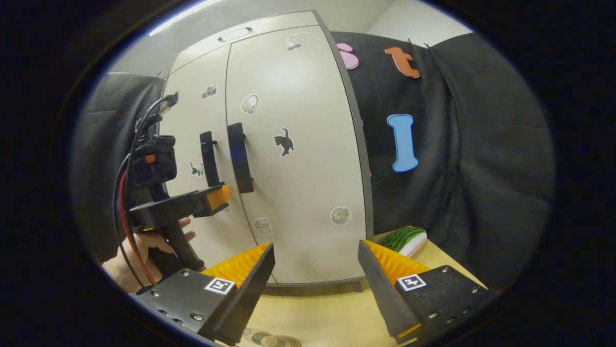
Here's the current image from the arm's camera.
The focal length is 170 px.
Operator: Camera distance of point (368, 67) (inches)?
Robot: about 22.7 in
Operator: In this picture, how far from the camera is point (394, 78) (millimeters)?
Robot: about 574 mm
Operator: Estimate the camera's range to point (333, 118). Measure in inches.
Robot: about 11.1 in
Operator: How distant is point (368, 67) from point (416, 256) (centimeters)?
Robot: about 96.6 cm
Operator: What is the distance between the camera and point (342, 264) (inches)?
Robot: about 13.1 in
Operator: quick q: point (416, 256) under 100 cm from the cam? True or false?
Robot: true
